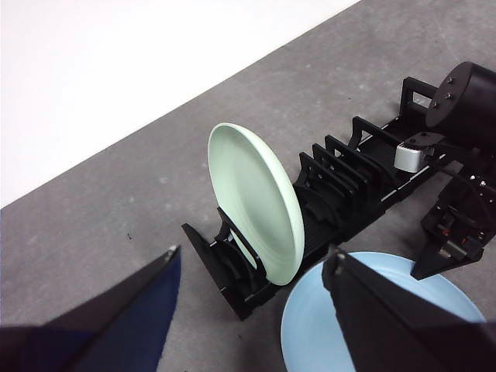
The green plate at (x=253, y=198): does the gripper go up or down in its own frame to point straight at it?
down

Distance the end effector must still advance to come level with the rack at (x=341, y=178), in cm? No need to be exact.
31

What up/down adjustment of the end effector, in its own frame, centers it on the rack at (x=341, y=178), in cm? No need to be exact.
8 down

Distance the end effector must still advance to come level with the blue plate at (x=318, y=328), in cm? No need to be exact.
21

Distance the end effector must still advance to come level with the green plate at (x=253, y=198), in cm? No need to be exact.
30

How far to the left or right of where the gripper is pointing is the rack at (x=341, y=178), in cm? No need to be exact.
11 right

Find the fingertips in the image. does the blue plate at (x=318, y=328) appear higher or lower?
lower

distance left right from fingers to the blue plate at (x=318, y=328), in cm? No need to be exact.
7 right

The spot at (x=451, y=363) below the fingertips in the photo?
yes

